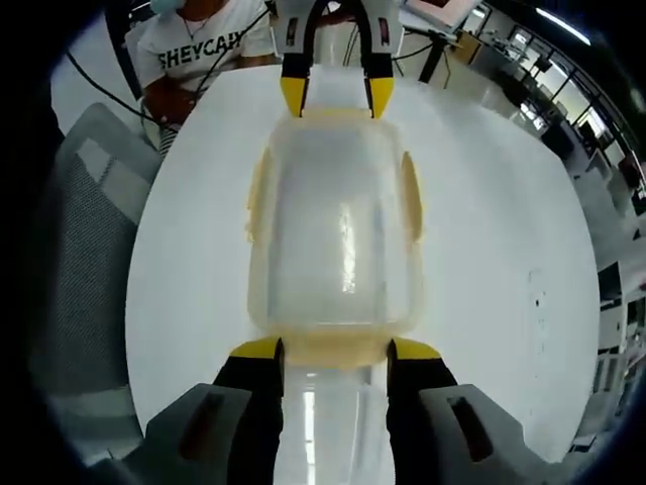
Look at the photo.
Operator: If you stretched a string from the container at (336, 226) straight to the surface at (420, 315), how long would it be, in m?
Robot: 0.129m
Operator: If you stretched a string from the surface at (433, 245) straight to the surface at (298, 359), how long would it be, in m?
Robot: 0.189m
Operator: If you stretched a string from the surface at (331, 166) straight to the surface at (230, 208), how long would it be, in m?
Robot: 0.122m
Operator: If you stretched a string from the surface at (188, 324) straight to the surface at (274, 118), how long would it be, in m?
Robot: 0.290m
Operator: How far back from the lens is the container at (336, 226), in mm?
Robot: 160mm
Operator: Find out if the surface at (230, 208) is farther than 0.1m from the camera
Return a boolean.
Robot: True
